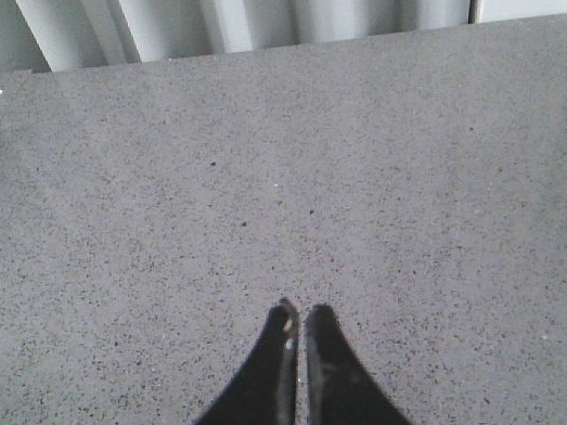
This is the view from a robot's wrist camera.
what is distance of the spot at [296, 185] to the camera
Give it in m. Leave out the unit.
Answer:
0.482
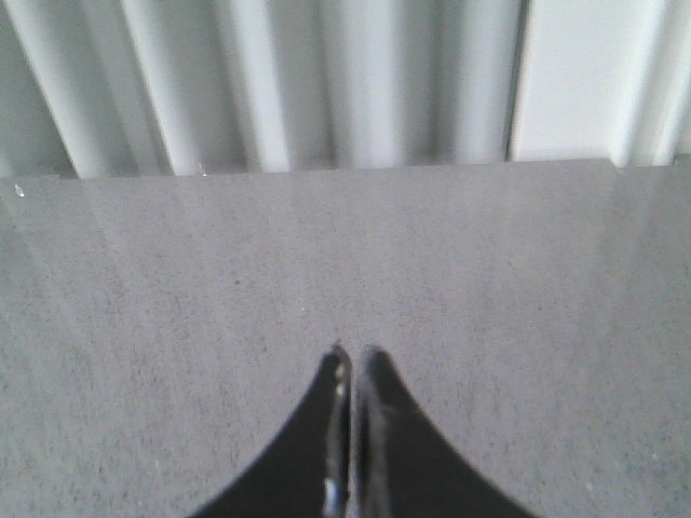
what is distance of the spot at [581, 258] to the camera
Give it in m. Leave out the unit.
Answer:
0.488
